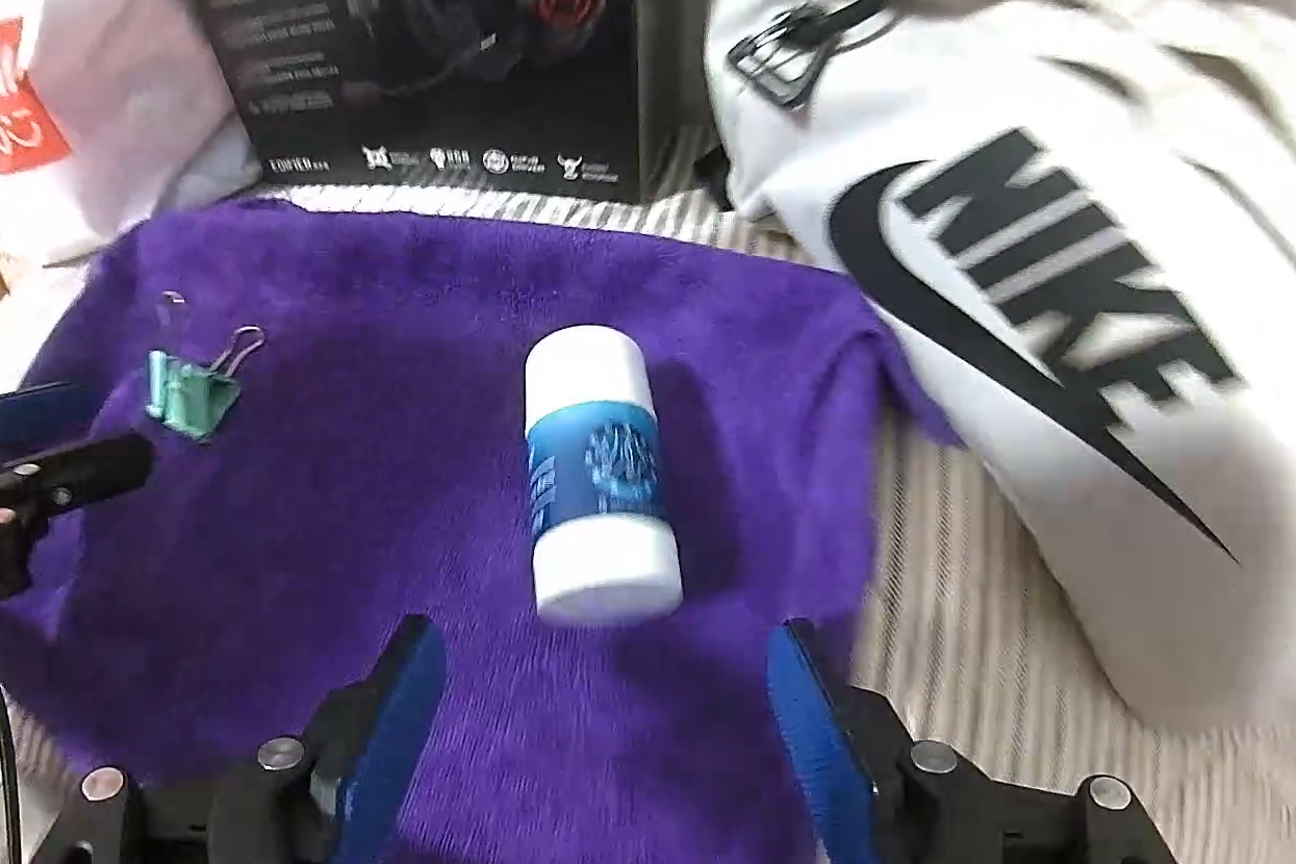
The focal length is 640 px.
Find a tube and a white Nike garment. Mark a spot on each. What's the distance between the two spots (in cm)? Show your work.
Tube: at (600, 478), depth ≈ 15.0 cm
White Nike garment: at (1063, 277), depth ≈ 11.5 cm
Offset across the image ≈ 11.5 cm
Depth offset = 15.0 − 11.5 = 3.5 cm
Straight-line distance = √(offset across the image² + depth offset²) = √(11.5² + 3.5²) = 12.0 cm
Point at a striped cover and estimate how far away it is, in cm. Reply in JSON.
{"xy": [1063, 745], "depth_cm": 14.1}
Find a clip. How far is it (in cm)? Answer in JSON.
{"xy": [191, 391], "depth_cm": 19.7}
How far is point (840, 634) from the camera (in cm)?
13.3
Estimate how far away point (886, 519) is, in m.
0.18
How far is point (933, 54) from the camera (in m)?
0.13
